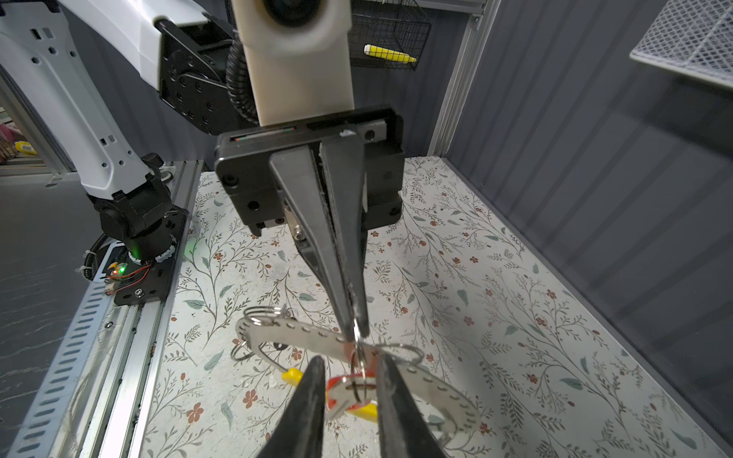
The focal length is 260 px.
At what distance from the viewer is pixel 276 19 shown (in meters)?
0.09

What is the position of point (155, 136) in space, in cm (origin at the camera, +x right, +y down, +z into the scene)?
(-49.5, -20.3, 64.3)

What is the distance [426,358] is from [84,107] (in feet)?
1.77

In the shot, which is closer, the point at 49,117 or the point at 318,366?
the point at 318,366

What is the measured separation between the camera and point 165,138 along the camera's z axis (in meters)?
0.65

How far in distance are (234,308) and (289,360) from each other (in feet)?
0.40

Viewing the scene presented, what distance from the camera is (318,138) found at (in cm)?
12.7

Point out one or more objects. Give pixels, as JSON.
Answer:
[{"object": "keyring", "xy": [295, 331]}, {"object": "red key", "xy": [344, 394]}, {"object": "small wire ring", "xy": [396, 351]}]

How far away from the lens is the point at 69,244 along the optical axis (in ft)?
1.53

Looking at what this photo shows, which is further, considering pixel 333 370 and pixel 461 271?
pixel 461 271

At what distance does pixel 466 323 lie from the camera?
43.4 centimetres

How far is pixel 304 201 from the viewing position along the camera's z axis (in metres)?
0.11

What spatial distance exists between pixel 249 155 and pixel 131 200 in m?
0.36

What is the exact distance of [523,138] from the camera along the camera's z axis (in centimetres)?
60.8

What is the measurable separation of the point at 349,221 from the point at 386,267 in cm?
40.8

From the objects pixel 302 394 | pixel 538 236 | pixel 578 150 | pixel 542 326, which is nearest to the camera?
pixel 302 394

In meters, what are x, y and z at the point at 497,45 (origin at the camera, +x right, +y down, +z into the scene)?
(0.365, -0.419, 0.646)

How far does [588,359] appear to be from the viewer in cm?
41.0
